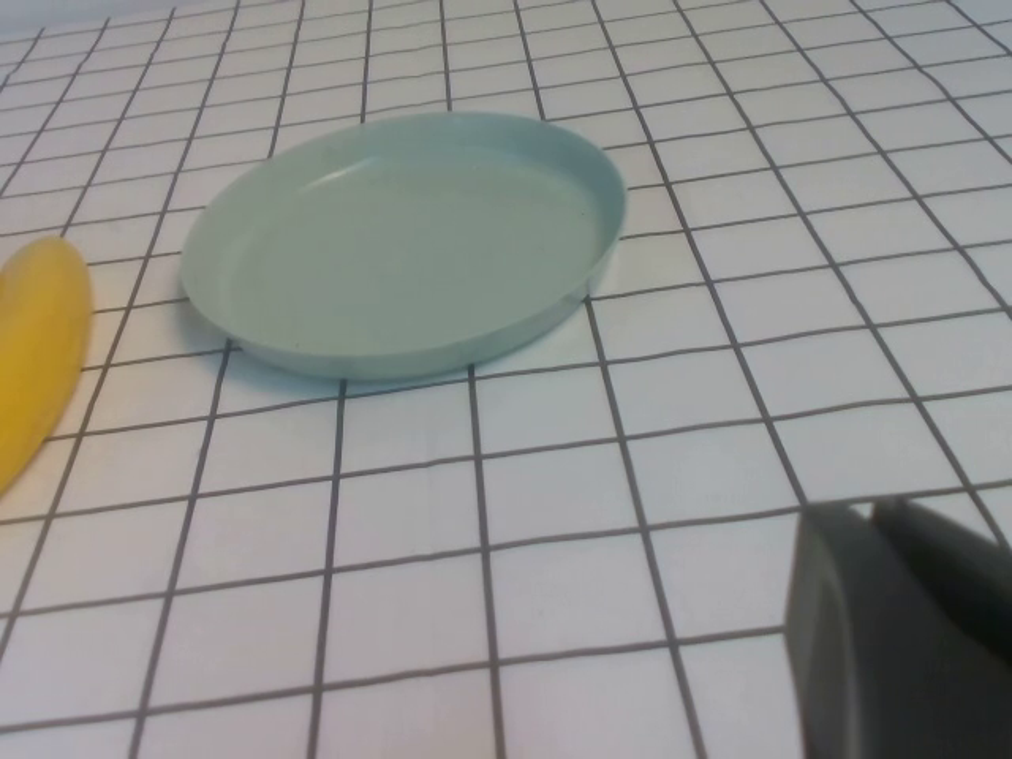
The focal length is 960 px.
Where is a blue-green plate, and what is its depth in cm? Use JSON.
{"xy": [413, 245], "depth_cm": 41.9}
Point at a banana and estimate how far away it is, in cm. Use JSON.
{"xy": [43, 283], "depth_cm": 37.7}
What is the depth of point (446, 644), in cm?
27.1
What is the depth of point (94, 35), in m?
0.690
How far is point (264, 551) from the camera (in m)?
0.306
